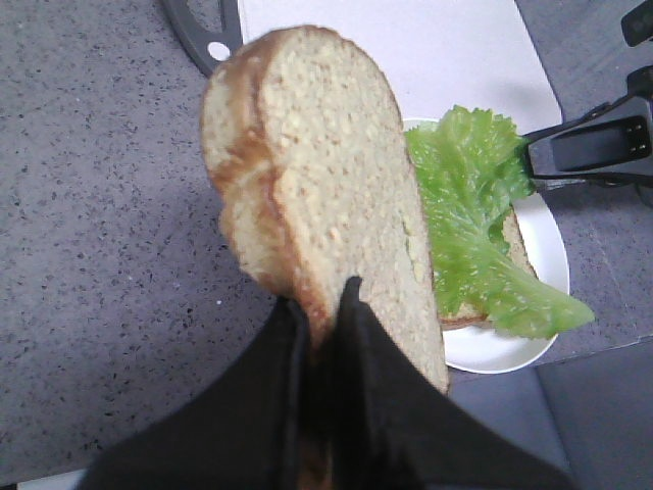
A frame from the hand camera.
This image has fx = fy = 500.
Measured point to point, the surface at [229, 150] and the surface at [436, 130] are 22.9 centimeters apart.
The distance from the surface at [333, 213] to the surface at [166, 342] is 17.0 centimeters.
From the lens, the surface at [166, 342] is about 25.5 centimeters away.
